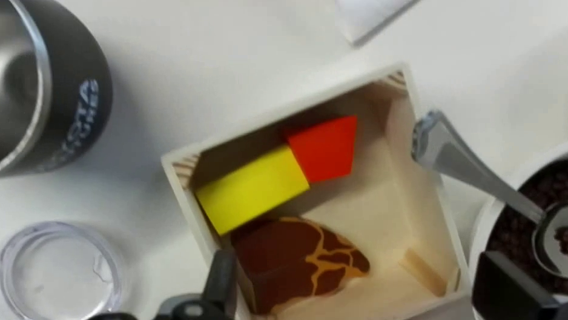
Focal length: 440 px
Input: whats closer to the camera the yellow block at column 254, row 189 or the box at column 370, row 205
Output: The yellow block
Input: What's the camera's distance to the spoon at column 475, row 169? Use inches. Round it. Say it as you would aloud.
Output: Nine inches
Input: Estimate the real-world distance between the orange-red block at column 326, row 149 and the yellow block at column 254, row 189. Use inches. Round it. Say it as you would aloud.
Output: Two inches
